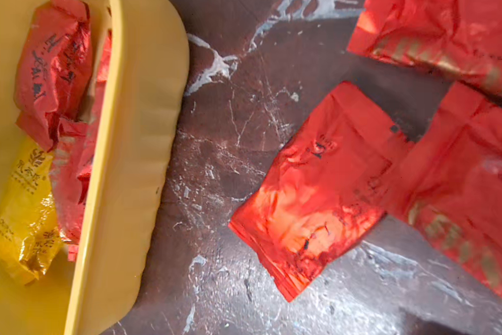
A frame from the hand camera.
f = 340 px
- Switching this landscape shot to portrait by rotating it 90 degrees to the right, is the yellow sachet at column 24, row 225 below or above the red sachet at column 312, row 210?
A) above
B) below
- A) above
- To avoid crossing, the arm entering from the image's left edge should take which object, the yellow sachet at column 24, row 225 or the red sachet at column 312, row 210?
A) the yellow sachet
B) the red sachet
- A) the yellow sachet
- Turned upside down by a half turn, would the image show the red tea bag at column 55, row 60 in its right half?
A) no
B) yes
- B) yes
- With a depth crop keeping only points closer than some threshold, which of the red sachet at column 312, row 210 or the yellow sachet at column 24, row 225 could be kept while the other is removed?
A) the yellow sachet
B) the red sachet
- B) the red sachet
